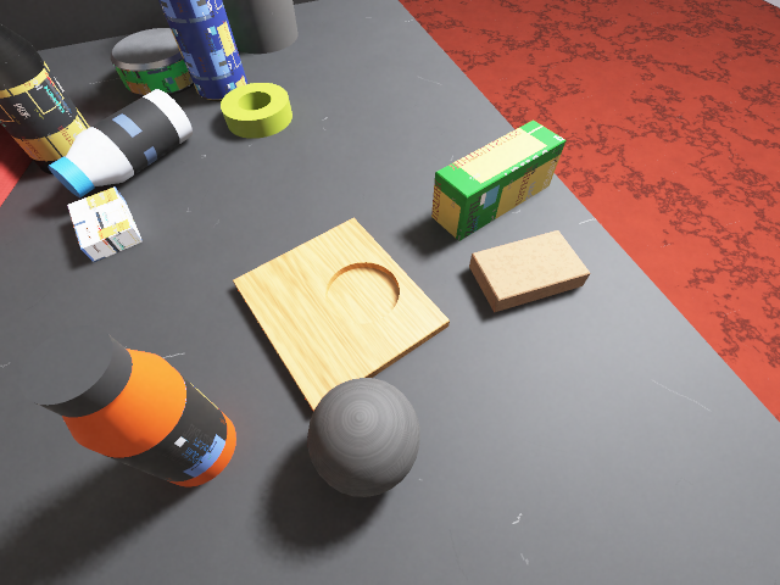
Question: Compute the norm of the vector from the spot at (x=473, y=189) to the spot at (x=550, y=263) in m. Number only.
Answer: 0.07

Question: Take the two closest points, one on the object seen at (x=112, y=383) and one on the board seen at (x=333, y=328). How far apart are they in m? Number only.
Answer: 0.04

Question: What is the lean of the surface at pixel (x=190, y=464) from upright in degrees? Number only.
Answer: 0

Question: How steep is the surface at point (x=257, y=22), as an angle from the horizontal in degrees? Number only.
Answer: 88

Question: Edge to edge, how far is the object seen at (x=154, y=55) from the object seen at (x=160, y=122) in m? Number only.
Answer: 0.06

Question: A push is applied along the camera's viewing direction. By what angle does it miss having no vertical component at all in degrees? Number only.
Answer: 56

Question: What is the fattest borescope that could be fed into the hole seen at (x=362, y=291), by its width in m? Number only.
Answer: 0.05

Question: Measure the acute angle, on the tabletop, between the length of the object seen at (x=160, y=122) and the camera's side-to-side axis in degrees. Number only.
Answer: 56

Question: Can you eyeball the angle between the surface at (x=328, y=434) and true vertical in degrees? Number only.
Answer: 56

